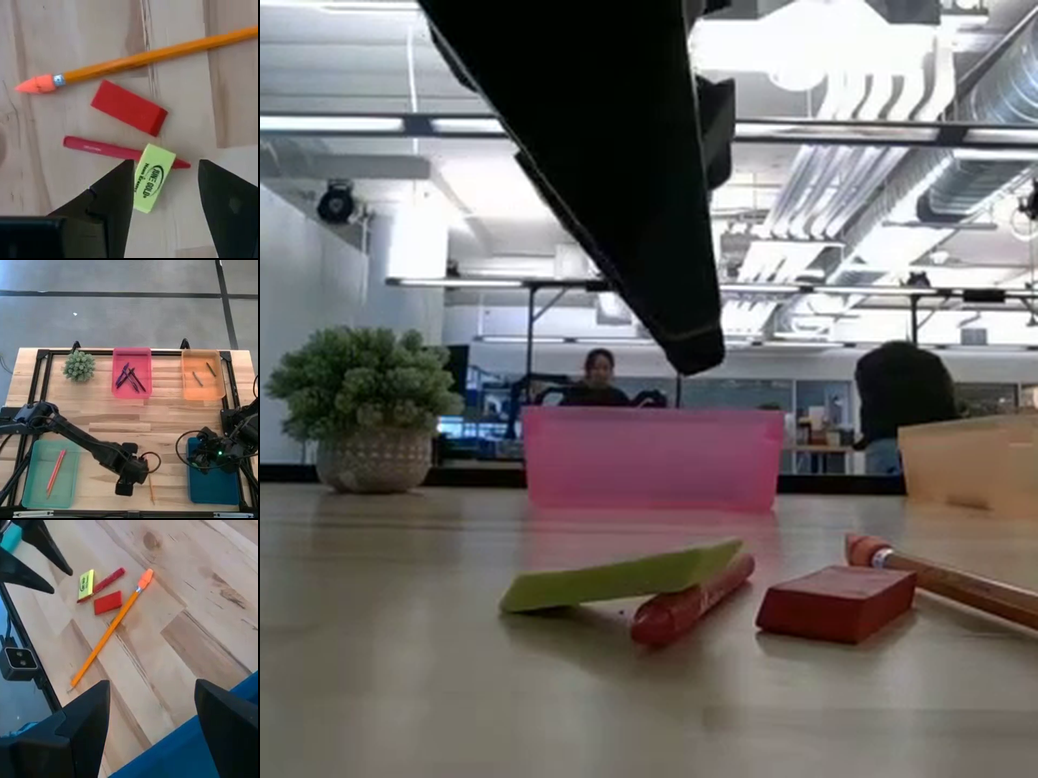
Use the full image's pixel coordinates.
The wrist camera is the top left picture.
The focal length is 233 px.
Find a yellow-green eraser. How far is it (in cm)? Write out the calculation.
Position in the image: (153, 188)
Opposite edges: (135, 208), (162, 148)
Span in pixels = √((162 - 135)² + (208 - 148)²) = 66 px
Actual span ≈ 4.5 cm
Distance = focal length · actual span / span in pixels = 233 · 4.5 / 66 = 15.9 cm
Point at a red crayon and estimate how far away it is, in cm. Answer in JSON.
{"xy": [97, 148], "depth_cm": 16.0}
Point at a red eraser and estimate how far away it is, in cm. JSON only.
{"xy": [128, 107], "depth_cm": 15.8}
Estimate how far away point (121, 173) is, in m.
0.088
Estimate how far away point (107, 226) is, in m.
0.057
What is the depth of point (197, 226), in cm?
16.9
